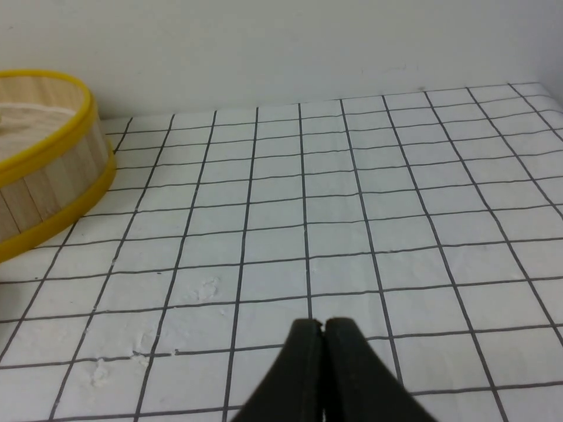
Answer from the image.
Estimate the distance that separates point [476, 298] and point [267, 91]. (Unit: mm) Answer in a sentence.
It comes to 360 millimetres.

Point [267, 91] is how far from the camera? (Unit: mm) Tell me briefly.
Depth: 604 millimetres.

From the camera's point of view, which is nearer: point [393, 44] or point [476, 298]? Tell me briefly.
Should be point [476, 298].

Estimate depth: point [357, 135]. (Unit: mm) Tell me briefly.
Roughly 535 millimetres.

Depth reading at point [247, 70]? (Unit: mm) Tell me briefly.
Roughly 589 millimetres from the viewpoint.

Point [484, 139] — depth? (Unit: mm) Tell me briefly.
Around 503 millimetres.

camera to point [272, 128] distance pls
(Unit: mm) Tell me briefly.
561 millimetres, roughly.

